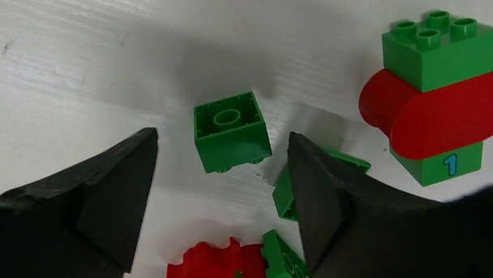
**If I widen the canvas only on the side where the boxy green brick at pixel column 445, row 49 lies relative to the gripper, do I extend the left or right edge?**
right

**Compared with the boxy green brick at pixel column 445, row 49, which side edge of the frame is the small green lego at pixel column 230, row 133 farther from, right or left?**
right

